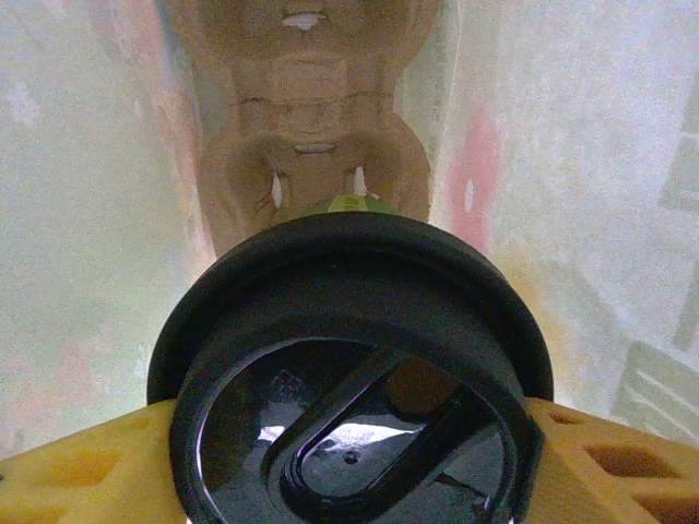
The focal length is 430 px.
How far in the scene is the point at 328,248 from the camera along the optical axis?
0.267 feet

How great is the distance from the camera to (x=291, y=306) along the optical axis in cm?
7.0

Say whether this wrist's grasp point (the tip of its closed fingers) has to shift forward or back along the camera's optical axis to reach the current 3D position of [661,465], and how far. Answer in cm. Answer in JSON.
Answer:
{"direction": "back", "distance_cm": 2.6}

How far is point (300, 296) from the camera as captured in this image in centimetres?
7.2

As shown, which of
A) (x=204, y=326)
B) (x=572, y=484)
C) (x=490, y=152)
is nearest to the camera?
(x=572, y=484)

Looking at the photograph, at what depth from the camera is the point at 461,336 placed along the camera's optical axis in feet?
0.236

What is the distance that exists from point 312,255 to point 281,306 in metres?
0.015

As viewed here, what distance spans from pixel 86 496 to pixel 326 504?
4.7 cm

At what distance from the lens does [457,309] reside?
79mm

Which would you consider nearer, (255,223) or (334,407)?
(334,407)

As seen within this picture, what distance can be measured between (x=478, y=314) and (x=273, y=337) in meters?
0.041

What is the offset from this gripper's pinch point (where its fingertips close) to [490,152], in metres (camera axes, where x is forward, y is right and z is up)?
(0.136, 0.077, 0.095)

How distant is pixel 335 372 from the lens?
0.260ft

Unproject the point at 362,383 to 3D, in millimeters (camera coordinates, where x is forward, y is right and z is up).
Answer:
(77, 3, -22)

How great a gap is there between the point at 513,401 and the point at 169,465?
2.50 inches

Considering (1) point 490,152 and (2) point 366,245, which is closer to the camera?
(2) point 366,245

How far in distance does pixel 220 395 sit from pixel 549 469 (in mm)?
58

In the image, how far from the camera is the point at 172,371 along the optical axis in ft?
0.291

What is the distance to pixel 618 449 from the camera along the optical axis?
0.230 ft

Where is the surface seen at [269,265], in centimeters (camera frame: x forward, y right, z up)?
(8.2, -1.4, 0.0)

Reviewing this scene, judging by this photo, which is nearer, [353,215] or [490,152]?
[353,215]

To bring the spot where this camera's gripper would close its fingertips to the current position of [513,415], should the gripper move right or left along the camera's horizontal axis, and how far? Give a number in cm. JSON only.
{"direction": "right", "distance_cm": 2.7}

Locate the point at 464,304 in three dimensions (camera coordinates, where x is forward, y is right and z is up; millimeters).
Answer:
(83, 23, -8)

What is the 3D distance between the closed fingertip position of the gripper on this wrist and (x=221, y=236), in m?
0.186

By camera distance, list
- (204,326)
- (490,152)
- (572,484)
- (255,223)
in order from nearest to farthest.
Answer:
(572,484) → (204,326) → (490,152) → (255,223)

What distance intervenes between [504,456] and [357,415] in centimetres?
2.7

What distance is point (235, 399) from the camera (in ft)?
0.255
